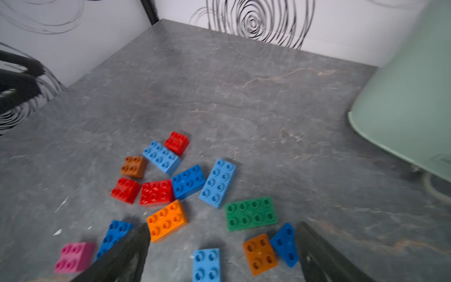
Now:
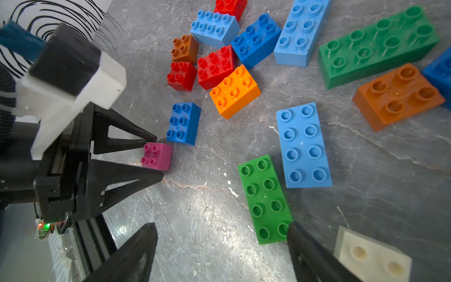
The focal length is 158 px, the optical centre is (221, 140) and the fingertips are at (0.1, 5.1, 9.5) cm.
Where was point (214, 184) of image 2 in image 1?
out of view
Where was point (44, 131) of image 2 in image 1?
out of view
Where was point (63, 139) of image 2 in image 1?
out of view
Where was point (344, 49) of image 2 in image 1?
[236, 212]
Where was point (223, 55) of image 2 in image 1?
[164, 188]
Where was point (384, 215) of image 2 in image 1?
out of view
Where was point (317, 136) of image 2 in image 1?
[216, 279]
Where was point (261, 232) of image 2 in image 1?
out of view
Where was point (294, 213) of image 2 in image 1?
out of view
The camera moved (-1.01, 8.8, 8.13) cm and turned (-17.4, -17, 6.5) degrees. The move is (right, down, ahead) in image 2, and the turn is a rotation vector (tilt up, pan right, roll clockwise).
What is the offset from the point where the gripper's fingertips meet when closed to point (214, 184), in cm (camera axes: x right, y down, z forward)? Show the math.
Match in image 1: out of view, so can't triangulate
Depth ≈ 17.9 cm
Right of the camera ≈ -0.7 cm
Down from the camera ≈ 4.6 cm
From the fingertips = (right, down, depth) − fingertips = (-0.7, 4.6, 17.9) − (0.1, 5.1, 9.5) = (-0.8, -0.5, 8.4) cm
Between the fingers? no
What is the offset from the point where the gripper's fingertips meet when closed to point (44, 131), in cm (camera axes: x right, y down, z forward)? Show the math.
Match in image 1: out of view, so can't triangulate
Depth ≈ 11.9 cm
Right of the camera = (x − centre x) × depth ÷ focal length = (44 − 221) × 11.9 ÷ 158 = -13.3 cm
Down from the camera = (y − centre y) × depth ÷ focal length = (131 − 140) × 11.9 ÷ 158 = -0.7 cm
From the fingertips = (right, down, depth) − fingertips = (-13.3, -0.7, 11.9) − (0.1, 5.1, 9.5) = (-13.4, -5.8, 2.4) cm
Between the fingers? no
